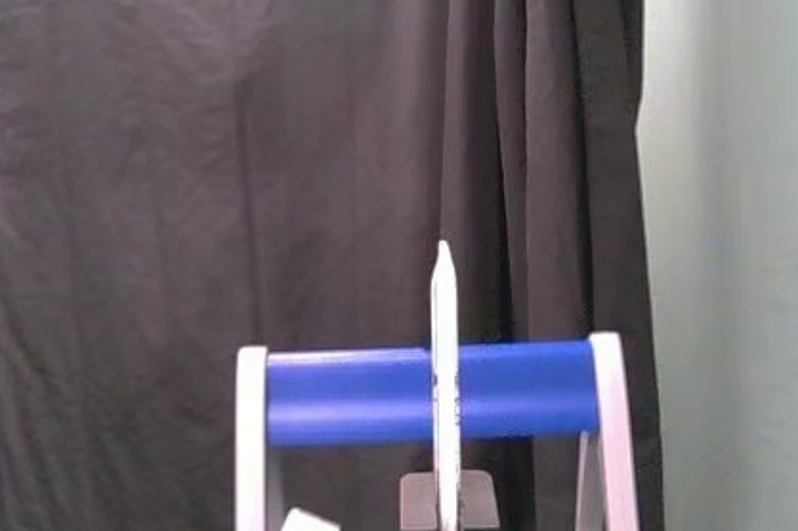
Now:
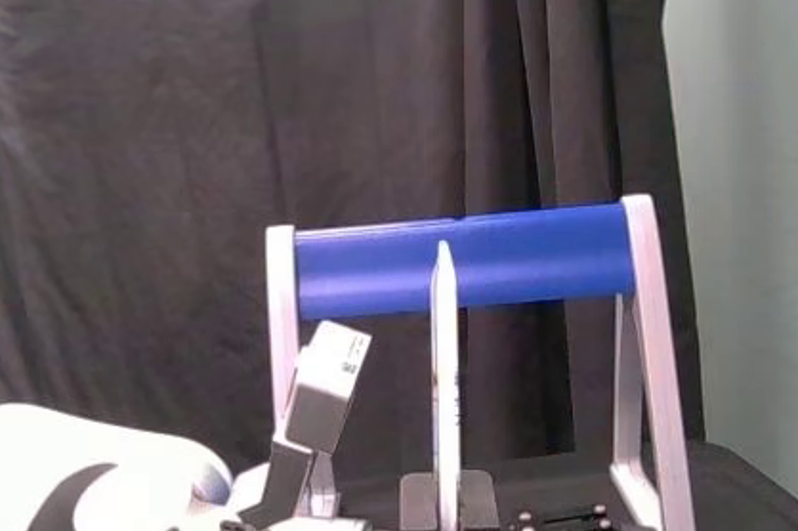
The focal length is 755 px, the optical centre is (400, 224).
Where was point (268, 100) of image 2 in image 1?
[246, 174]
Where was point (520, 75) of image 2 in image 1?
[497, 171]
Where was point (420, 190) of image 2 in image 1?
[393, 275]
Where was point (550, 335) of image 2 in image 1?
hidden
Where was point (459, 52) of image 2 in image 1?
[438, 142]
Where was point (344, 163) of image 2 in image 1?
[319, 241]
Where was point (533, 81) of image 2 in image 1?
[509, 180]
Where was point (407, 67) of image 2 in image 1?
[386, 152]
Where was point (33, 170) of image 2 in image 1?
[4, 228]
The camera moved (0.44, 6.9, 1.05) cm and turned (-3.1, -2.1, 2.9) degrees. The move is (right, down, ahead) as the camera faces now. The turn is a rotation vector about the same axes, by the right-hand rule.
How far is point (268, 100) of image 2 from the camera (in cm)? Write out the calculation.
In image 1: (246, 174)
Lens distortion: small
With the camera's turn undone = (246, 174) rotated by (3.1, 2.1, -2.9) degrees = (271, 140)
Parallax in y = 140 - 100 = 40 px
Pixels from centre = 140 - 224 = -84 px
Depth = (focal length * move down - pixels from centre * move ahead) / parallax = (755 * 6.9 - (-84) * 1.05) / 40 = (5209.5 - (-88.2)) / 40 = 5297.7 / 40 = 132.4 cm
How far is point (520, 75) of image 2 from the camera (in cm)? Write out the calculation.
In image 1: (497, 171)
Lens distortion: small
With the camera's turn undone = (497, 171) rotated by (3.1, 2.1, -2.9) degrees = (522, 124)
Parallax in y = 124 - 75 = 49 px
Pixels from centre = 124 - 224 = -100 px
Depth = (focal length * move down - pixels from centre * move ahead) / parallax = (755 * 6.9 - (-100) * 1.05) / 49 = (5209.5 - (-105)) / 49 = 5314.5 / 49 = 108.5 cm
